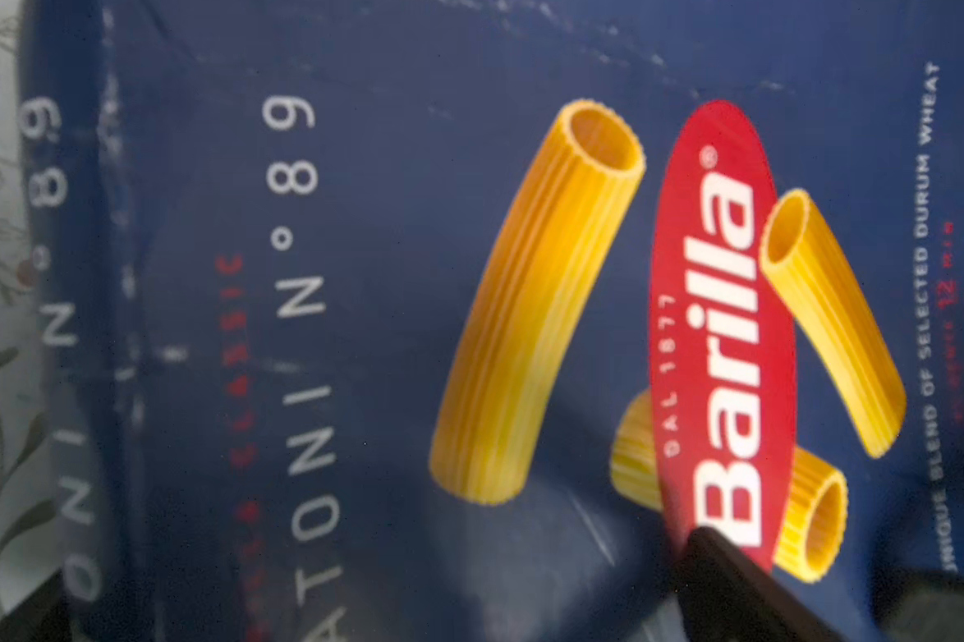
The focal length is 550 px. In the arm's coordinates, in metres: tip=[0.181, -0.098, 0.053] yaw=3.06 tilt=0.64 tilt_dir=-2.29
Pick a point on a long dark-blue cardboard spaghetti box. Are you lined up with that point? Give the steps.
Long dark-blue cardboard spaghetti box: at (521, 215)
Spot straight below the gripper: (400, 564)
Offset right in the image ≈ 0.011 m
Offset up in the image ≈ 0.054 m
Image right, in the arm's axes = (cos(yaw), sin(yaw)) = (cos(3.06), sin(3.06)) = (-0.997, 0.082)
Image up, in the arm's axes = (-sin(yaw), cos(yaw)) = (-0.082, -0.997)
Move = offset right * image right + offset up * image up = 0.011 * (-0.997, 0.082) + 0.054 * (-0.082, -0.997) = (-0.015, -0.053) m
Goal = tip + move = (0.181, -0.098) + (-0.015, -0.053) = (0.166, -0.151) m
Length of the move = sqrt((-0.015)^2 + (-0.053)^2) = 0.055 m
Lined up (within 0.02 m)? 0.055 >= 0.02, so no
